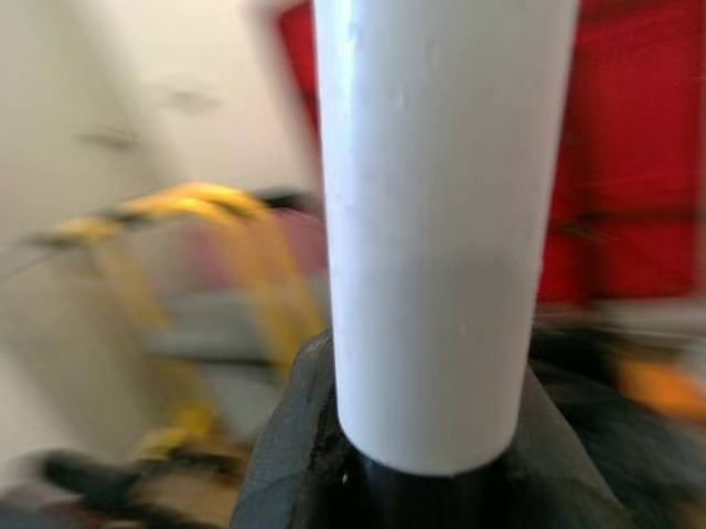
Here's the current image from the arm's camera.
What depth does the camera see the surface at [617, 88] at? [centimeters]
83.7cm
Need to know if the surface at [321, 445] is further from the camera than the surface at [631, 57]. (Y/N)
N
What is the distance between the camera and the surface at [313, 397]? [centimeters]
6.7cm
How far away does the surface at [385, 95] sit from the point where this was shot? [centimeters]
4.7cm
Please report the distance between the lens and the surface at [419, 149]. [centimeters]
4.8cm
From the camera, how far is the surface at [467, 379]? [centimeters]
5.7cm
